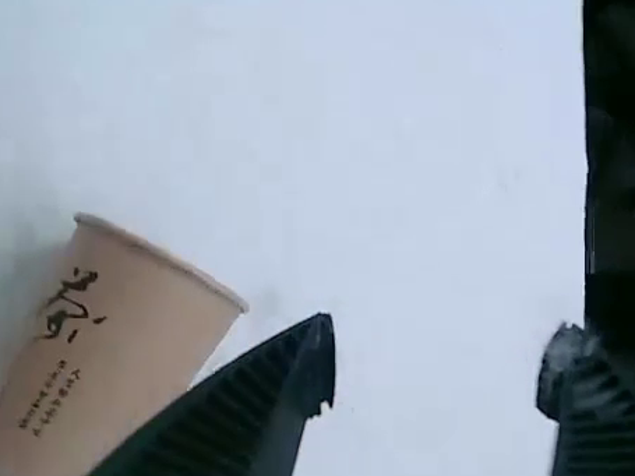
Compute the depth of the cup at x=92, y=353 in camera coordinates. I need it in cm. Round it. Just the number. 21
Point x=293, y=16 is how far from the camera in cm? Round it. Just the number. 35
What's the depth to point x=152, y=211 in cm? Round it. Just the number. 29
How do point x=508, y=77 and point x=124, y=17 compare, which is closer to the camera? point x=124, y=17
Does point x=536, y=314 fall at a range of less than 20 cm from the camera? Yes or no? No
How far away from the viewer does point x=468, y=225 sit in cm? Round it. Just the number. 39
